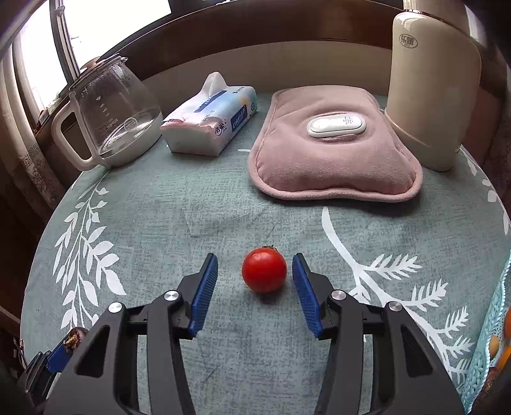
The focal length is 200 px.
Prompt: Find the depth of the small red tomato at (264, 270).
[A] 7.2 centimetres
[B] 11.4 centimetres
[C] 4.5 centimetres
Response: [B]

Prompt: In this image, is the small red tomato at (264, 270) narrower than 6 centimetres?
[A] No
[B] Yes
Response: [B]

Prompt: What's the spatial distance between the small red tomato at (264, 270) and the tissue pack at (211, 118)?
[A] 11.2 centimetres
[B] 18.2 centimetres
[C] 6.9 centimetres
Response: [B]

